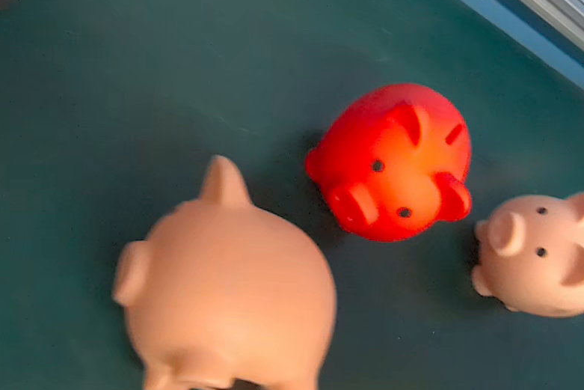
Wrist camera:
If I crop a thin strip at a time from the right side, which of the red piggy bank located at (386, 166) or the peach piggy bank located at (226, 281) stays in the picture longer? The peach piggy bank.
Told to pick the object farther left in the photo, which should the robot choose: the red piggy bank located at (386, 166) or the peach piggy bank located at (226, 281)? The peach piggy bank.
